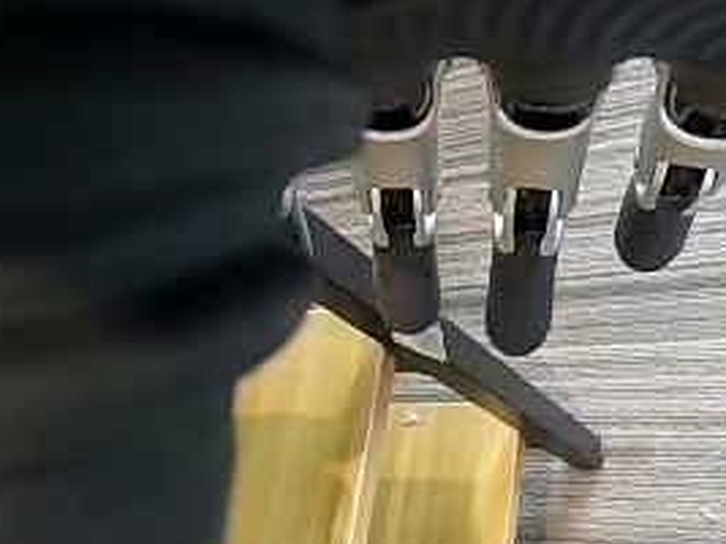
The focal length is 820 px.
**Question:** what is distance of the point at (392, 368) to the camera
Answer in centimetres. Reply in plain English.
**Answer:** The depth is 41.3 cm.

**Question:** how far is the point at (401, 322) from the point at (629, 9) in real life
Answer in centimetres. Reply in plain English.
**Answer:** approx 9.9 cm

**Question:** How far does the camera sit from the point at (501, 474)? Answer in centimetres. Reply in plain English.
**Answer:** The point at (501, 474) sits about 53.6 cm away.

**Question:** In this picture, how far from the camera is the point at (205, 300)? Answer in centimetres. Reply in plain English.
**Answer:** Roughly 5.4 cm from the viewpoint.

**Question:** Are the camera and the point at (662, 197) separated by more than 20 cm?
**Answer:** No

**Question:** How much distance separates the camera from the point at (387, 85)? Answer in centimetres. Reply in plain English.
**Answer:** 8.9 cm from the camera.

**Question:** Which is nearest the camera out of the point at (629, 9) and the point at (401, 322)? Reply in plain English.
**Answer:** Going with the point at (629, 9).

